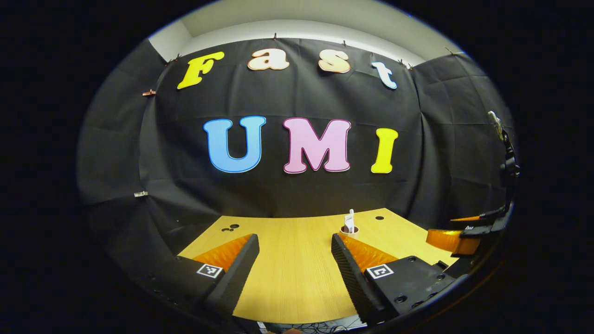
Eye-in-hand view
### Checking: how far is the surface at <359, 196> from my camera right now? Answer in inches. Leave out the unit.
30.4

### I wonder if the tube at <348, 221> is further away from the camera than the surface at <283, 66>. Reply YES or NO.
NO.

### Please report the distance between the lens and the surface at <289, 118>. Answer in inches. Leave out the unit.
26.2

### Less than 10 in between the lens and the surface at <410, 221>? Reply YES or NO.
NO.

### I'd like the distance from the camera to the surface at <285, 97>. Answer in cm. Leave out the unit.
64.7

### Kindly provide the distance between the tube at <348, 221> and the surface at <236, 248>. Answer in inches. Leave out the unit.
19.3

